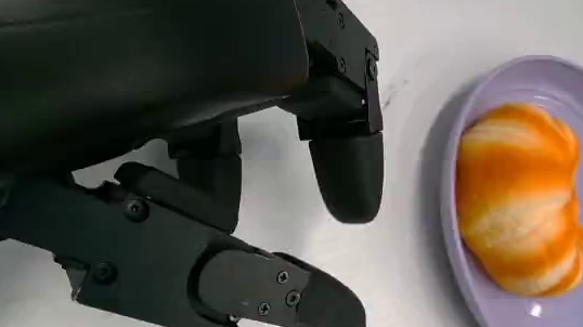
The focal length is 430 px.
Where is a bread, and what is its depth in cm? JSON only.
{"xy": [519, 156], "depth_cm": 20.5}
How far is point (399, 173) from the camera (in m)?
0.231
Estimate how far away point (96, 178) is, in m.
0.171
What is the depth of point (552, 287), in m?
0.213
